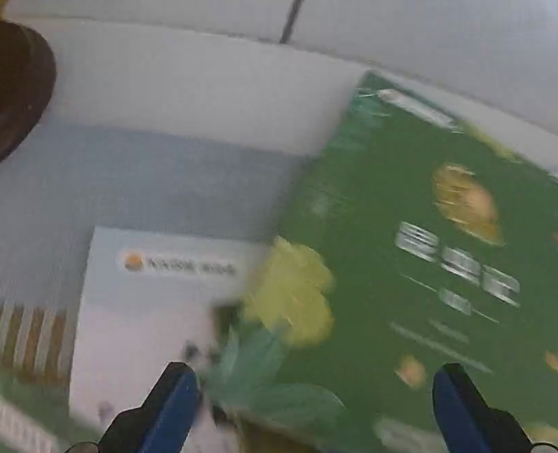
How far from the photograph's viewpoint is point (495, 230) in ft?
0.677

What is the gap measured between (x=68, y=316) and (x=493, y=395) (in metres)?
0.182

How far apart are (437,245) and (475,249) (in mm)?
24

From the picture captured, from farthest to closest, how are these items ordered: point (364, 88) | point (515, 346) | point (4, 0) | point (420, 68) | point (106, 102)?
point (420, 68) > point (364, 88) > point (106, 102) > point (515, 346) > point (4, 0)

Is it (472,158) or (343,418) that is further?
(472,158)

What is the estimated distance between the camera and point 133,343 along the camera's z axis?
0.512ft

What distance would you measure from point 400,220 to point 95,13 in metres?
0.245

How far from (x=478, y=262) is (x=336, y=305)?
3.21 inches

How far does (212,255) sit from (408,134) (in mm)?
131

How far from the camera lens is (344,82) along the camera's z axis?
272 mm

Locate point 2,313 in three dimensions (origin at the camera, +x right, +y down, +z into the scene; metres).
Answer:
(-0.119, 0.034, 0.150)

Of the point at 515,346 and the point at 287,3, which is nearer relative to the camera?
the point at 515,346

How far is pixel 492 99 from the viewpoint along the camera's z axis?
0.303 m

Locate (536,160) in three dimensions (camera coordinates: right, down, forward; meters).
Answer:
(0.203, -0.057, 0.290)

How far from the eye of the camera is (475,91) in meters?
0.299

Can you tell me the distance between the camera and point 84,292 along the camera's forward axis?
0.531 ft

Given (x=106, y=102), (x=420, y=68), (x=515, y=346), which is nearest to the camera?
(x=515, y=346)

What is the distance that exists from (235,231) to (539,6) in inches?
9.95

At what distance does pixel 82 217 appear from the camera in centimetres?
18.1

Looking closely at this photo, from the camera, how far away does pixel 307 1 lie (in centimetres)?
25.1

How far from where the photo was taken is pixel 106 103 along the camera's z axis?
21.8cm

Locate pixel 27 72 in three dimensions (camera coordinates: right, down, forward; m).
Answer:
(-0.142, -0.089, 0.197)

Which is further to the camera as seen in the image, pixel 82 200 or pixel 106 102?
pixel 106 102
